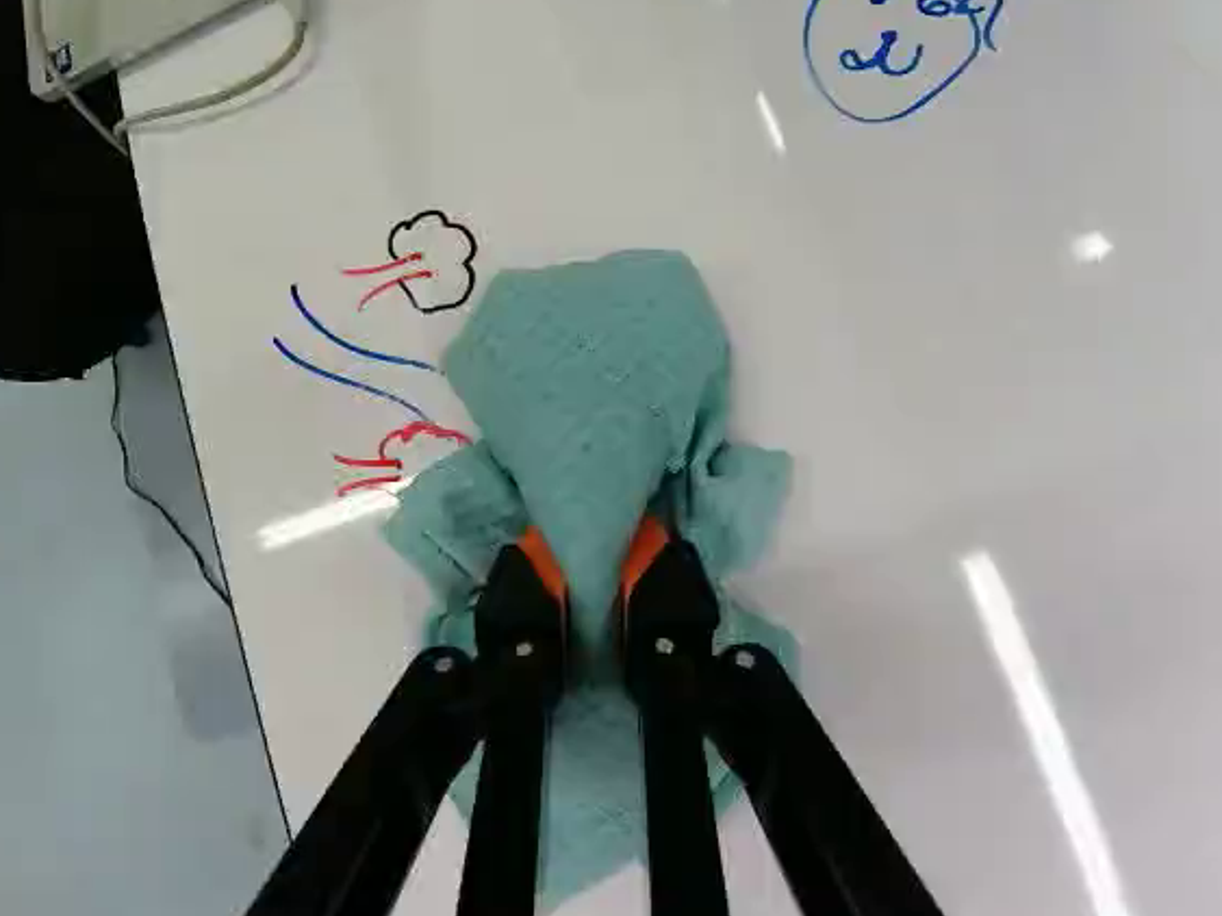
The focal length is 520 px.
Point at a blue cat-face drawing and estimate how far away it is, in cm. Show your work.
Position in the image: (893, 35)
Endpoints: (809, 12), (964, 68)
Size in the image = √((964 − 809)² + (68 − 12)²) = 165 px
Real size ≈ 7.0 cm
Distance = focal length × real size ÷ size in the image = 520 × 7.0 ÷ 165 = 22.1 cm
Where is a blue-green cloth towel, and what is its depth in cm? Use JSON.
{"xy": [613, 354], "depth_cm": 17.4}
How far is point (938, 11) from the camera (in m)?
0.217
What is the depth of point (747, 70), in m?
0.226
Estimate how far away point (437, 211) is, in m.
0.239
